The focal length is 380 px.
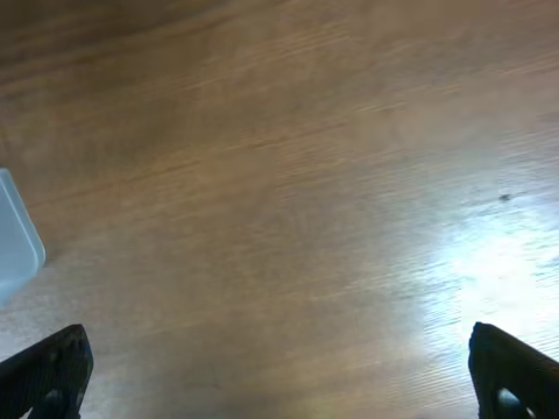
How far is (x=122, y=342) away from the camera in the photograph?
27.0 centimetres

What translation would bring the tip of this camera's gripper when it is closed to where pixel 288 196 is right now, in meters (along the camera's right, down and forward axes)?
(0.008, -0.043, 0.145)

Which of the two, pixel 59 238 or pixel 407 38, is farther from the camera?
pixel 59 238

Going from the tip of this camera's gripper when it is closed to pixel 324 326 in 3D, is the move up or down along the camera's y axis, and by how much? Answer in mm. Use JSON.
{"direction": "down", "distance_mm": 46}

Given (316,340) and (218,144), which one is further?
(316,340)

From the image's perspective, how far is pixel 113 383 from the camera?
0.916 ft

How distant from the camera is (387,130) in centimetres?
22.8

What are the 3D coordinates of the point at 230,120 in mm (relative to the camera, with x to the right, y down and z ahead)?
(-30, -54, 229)

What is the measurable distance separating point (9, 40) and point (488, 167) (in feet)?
0.979

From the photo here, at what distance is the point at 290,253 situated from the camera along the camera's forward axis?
0.249m

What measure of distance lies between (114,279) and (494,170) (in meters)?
0.257

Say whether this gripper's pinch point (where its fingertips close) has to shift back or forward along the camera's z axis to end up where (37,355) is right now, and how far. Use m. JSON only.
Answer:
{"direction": "back", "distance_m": 0.018}

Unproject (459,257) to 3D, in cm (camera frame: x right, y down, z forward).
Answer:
(11.7, 3.1, 24.8)

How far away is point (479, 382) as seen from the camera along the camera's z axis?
0.088 metres

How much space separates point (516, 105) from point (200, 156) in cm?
19.1

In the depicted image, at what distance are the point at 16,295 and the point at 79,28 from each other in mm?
186

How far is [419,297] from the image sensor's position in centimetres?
25.5

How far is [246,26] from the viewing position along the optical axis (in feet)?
0.705

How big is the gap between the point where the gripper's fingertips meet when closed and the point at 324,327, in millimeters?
177

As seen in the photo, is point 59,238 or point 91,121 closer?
point 91,121

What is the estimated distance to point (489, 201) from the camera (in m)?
0.238

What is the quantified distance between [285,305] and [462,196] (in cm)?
13.4

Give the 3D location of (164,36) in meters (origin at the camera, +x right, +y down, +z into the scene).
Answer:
(-0.067, -0.101, 0.217)

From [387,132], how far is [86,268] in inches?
8.54

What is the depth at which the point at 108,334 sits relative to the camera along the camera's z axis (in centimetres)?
26.9
